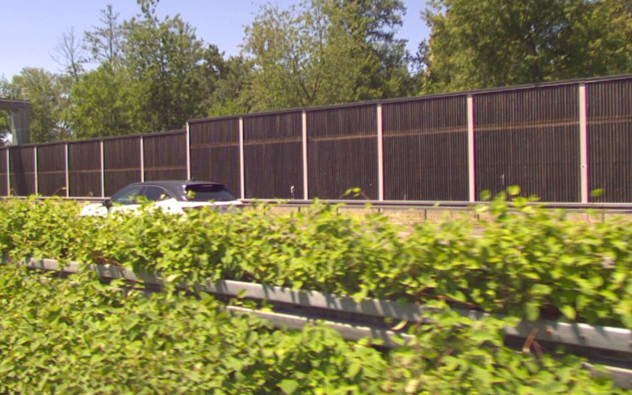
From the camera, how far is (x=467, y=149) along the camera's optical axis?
25.5 metres

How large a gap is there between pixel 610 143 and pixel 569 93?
212cm

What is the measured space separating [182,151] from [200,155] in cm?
135

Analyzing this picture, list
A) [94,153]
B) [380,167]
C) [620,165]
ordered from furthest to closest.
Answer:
[94,153]
[380,167]
[620,165]

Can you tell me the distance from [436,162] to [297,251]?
22203mm

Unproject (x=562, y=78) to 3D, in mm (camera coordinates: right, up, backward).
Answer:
(8994, 4272, -25063)

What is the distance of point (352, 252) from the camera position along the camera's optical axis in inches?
178

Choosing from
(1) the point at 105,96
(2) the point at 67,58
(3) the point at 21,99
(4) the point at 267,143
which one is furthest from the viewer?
(2) the point at 67,58

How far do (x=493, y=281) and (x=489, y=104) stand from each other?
2220 centimetres

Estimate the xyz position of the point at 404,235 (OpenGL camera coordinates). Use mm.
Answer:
(574, -240, -4417)

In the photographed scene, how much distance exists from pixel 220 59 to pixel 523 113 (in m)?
35.6

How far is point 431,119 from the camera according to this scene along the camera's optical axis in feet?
86.8

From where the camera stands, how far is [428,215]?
439 cm

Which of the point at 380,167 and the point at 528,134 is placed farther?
the point at 380,167

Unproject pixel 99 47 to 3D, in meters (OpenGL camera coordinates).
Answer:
(-24.55, 16.52, -73.59)

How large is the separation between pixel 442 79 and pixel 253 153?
2119 centimetres

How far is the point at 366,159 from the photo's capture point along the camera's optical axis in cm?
2838

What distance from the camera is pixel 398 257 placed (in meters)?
4.11

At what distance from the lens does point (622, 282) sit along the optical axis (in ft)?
11.8

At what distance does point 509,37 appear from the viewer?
84.2 feet

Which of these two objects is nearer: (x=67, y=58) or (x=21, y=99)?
(x=21, y=99)

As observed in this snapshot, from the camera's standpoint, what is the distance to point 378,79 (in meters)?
44.8

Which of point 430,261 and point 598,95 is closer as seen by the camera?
point 430,261
